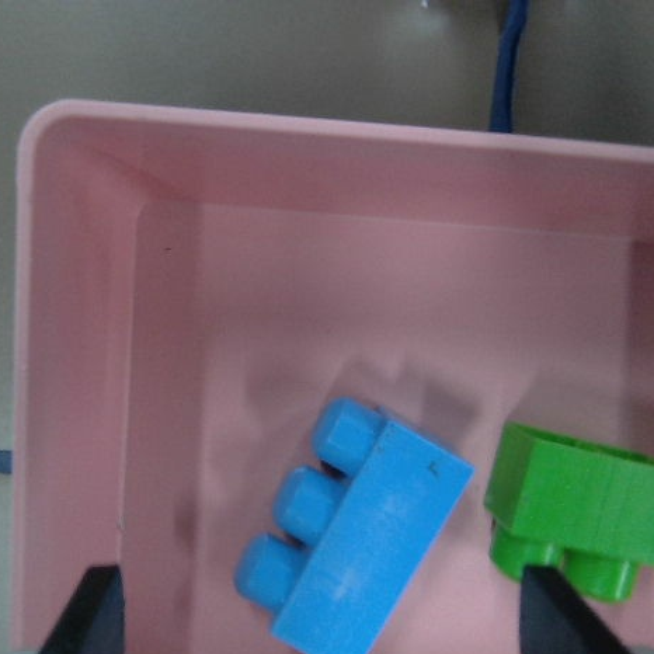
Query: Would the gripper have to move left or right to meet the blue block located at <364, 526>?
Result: right
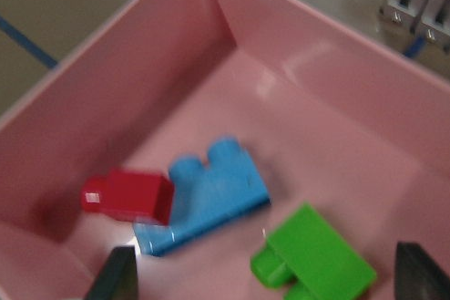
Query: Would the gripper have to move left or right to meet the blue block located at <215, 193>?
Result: left
